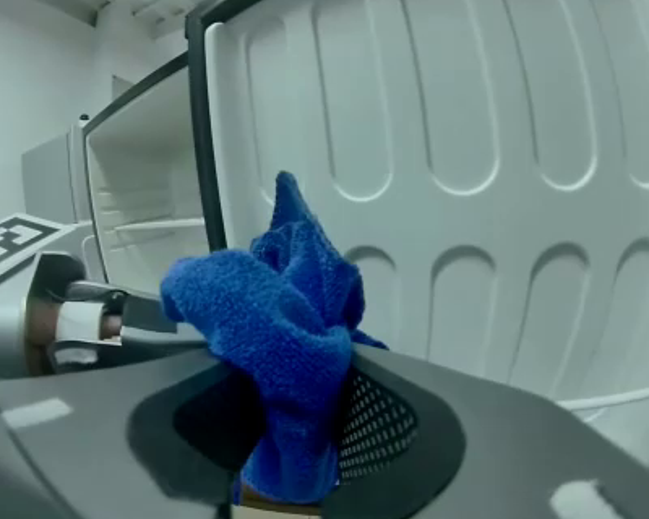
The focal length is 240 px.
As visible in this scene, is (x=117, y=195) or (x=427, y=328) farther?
(x=117, y=195)

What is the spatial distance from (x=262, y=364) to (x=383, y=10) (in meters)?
0.197

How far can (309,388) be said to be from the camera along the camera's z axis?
0.082 meters

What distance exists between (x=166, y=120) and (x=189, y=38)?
266 millimetres

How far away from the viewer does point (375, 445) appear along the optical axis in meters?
0.078

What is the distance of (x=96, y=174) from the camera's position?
0.335m

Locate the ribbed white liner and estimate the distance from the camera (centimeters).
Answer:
[511, 133], 10.8 centimeters

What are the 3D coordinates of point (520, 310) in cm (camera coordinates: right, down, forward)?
(12.3, 3.5, 13.6)

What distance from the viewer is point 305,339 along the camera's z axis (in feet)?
0.267

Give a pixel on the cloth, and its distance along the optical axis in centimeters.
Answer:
(276, 295), 8.1 centimeters

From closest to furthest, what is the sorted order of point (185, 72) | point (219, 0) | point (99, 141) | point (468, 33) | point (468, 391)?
point (468, 391) → point (468, 33) → point (219, 0) → point (185, 72) → point (99, 141)

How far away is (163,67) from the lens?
0.213 metres

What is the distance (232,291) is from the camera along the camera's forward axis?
7.7 cm

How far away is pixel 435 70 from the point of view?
0.110m

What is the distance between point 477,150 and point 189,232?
2.011 ft

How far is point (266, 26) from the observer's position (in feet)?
0.428

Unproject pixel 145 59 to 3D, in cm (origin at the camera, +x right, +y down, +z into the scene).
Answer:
(-162.2, -178.7, 142.8)

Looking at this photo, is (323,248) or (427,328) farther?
(427,328)

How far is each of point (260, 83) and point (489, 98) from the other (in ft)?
0.505
